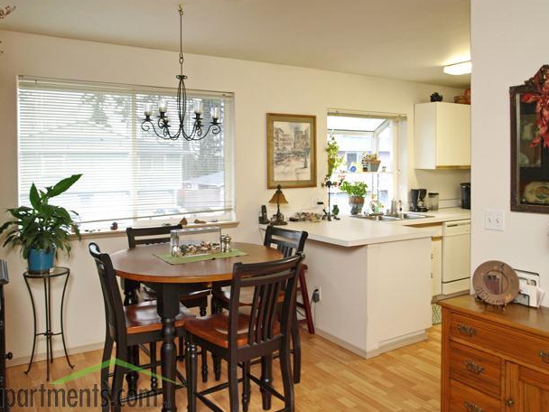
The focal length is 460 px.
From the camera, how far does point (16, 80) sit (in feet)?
11.0

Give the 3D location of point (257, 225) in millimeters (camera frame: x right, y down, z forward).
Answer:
(-160, 186, 4418)

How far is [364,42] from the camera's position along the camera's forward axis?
12.2 ft

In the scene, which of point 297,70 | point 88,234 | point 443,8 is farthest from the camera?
point 297,70

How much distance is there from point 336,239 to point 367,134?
241 cm

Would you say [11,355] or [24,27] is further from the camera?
[24,27]

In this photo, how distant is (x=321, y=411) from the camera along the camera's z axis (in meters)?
2.71

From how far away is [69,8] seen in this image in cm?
289

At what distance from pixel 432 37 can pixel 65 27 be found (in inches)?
108

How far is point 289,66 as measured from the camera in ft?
14.9

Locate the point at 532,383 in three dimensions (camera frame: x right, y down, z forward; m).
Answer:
(1.13, 0.78, 2.03)

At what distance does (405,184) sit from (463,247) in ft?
3.25

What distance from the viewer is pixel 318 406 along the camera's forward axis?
2771mm

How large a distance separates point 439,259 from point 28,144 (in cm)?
393

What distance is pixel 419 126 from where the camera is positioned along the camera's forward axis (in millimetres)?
5419

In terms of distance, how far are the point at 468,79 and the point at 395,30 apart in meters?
2.38

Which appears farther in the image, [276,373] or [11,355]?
[276,373]

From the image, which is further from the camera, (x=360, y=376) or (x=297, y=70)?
(x=297, y=70)

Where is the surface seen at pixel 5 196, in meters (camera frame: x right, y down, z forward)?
(-1.97, -0.07, 3.36)

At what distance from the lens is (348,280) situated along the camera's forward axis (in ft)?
11.7

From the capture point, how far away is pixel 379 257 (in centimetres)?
344

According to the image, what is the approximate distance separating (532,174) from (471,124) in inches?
19.4

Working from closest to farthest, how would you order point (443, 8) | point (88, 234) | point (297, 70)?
point (443, 8), point (88, 234), point (297, 70)
